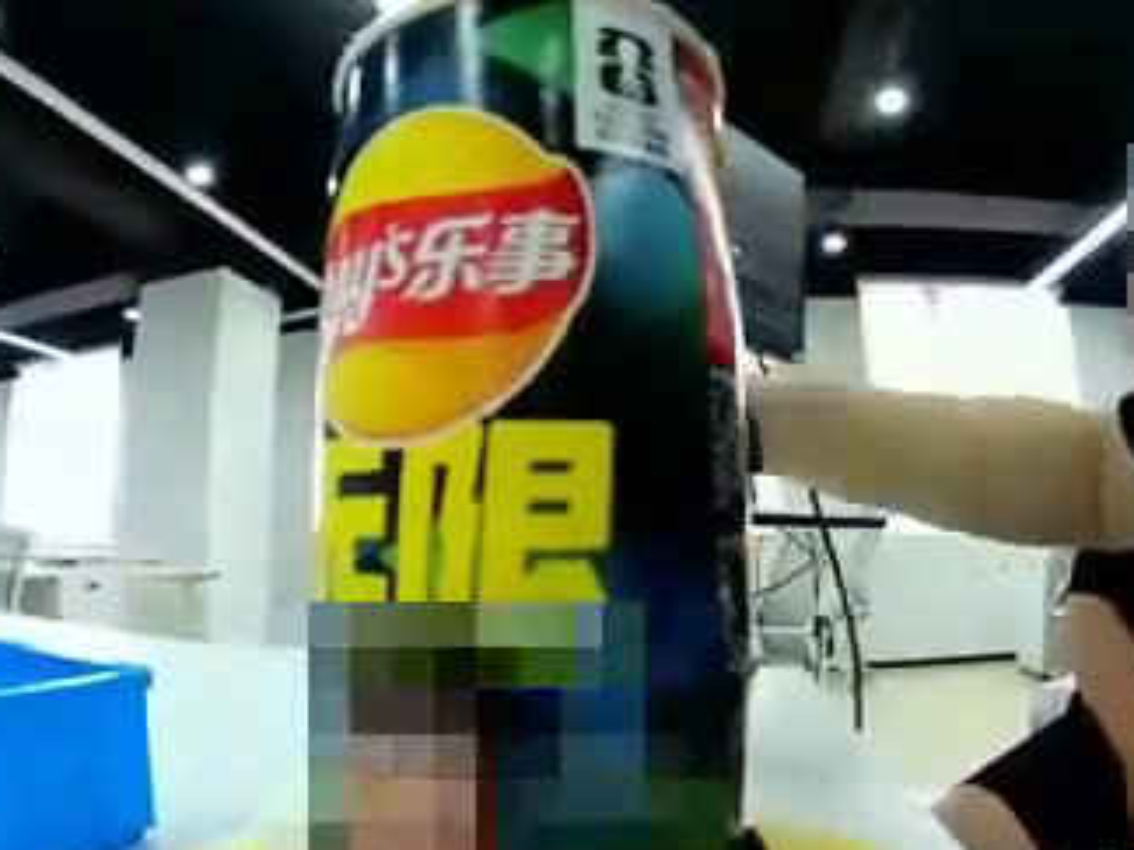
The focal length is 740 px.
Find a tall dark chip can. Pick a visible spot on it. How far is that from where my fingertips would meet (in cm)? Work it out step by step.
Where the fingertips would meet: pixel (519, 771), depth ≈ 12.4 cm
Tall dark chip can: pixel (530, 634), depth ≈ 8.4 cm
Forward = object depth − fingertip depth = 8.4 − 12.4 = -4.0 cm
Right of the fingertips ≈ 0.2 cm
Down from the fingertips ≈ -3.3 cm
Distance = √(forward² + right² + down²) = √((-4.0)² + 0.2² + (-3.3)²) = 5.2 cm
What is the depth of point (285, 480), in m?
5.05
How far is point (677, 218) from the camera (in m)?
0.09
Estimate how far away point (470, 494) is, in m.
0.09
